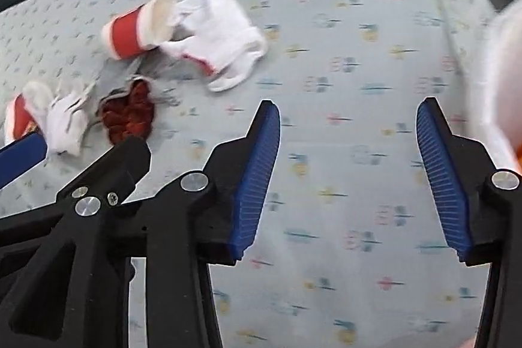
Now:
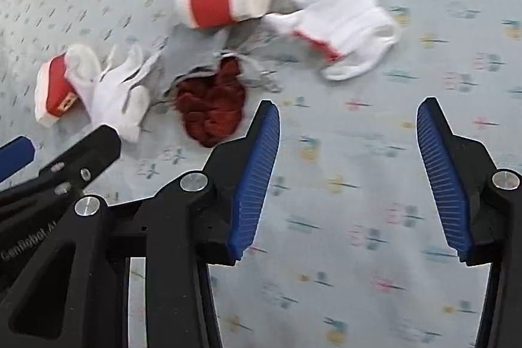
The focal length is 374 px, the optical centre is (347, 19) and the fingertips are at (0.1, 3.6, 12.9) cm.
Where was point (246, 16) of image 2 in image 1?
[150, 45]
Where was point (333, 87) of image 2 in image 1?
[216, 98]
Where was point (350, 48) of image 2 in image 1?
[224, 64]
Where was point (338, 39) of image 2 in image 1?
[214, 57]
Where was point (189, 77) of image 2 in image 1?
[109, 99]
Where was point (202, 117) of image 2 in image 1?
[120, 129]
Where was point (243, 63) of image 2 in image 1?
[149, 84]
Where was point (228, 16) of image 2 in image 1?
[138, 47]
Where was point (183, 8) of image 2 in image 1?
[107, 43]
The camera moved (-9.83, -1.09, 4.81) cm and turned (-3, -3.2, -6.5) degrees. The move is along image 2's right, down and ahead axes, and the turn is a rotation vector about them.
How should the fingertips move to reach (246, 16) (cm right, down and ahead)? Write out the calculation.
In image 1: (150, 45)
Lens distortion: too large to triangulate
Estimated depth ≈ 31.0 cm
Right of the camera ≈ -8.6 cm
Down from the camera ≈ -0.2 cm
Offset = (right, down, depth) - fingertips = (-8.6, -0.2, 31.0) - (0.1, 3.6, 12.9) = (-8.7, -3.8, 18.1) cm
Would closing now pinch that exact spot? no
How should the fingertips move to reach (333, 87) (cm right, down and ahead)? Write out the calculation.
In image 1: (216, 98)
Lens distortion: too large to triangulate
Estimated depth ≈ 28.9 cm
Right of the camera = (x - centre x) · depth / focal length = (333 - 347) · 28.9 / 374 = -1.1 cm
Down from the camera = (y - centre y) · depth / focal length = (87 - 19) · 28.9 / 374 = 5.3 cm
Offset = (right, down, depth) - fingertips = (-1.1, 5.3, 28.9) - (0.1, 3.6, 12.9) = (-1.2, 1.7, 16.0) cm
Would closing now pinch that exact spot? no
